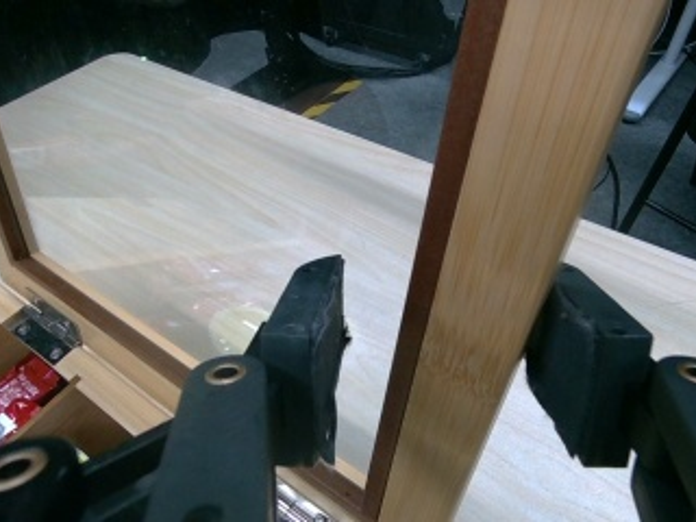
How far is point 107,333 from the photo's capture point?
0.195 m

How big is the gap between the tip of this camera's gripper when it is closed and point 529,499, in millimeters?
161

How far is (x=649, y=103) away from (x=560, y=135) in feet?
5.507

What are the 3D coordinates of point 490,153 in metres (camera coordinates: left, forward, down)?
(-0.020, 0.063, -0.015)

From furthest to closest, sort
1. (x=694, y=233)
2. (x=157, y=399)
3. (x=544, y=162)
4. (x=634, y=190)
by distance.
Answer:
1. (x=634, y=190)
2. (x=694, y=233)
3. (x=157, y=399)
4. (x=544, y=162)

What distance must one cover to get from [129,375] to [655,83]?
1.771 m

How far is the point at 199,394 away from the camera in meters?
0.065

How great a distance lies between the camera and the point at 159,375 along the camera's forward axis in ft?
0.592

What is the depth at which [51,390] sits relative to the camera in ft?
0.706

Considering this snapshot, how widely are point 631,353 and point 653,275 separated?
0.878 feet

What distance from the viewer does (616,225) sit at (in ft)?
3.715

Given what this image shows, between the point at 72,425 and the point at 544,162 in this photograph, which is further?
the point at 72,425

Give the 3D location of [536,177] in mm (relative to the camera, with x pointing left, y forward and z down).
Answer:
(-26, 62, -11)

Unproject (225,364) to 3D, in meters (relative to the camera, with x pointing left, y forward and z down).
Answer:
(0.018, 0.071, 0.015)

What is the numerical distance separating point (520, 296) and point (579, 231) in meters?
0.277

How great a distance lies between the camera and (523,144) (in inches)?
2.41

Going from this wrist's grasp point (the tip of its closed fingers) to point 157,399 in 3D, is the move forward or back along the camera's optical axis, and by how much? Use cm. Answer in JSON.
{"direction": "forward", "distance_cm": 7.3}

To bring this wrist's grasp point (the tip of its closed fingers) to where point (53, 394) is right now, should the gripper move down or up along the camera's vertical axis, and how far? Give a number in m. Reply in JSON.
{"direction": "down", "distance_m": 0.052}

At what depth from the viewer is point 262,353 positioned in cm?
7.3

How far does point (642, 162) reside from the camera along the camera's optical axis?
1.264 m

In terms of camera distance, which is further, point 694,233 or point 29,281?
point 694,233

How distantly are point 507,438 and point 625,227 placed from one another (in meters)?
0.934

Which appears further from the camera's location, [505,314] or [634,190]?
[634,190]

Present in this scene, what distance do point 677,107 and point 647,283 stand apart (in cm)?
150.4

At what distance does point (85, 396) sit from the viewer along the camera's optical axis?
7.78 inches

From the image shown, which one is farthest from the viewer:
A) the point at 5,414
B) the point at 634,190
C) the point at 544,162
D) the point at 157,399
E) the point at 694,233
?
the point at 634,190

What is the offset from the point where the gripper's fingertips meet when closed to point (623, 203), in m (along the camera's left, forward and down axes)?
(-0.703, 1.066, -0.158)
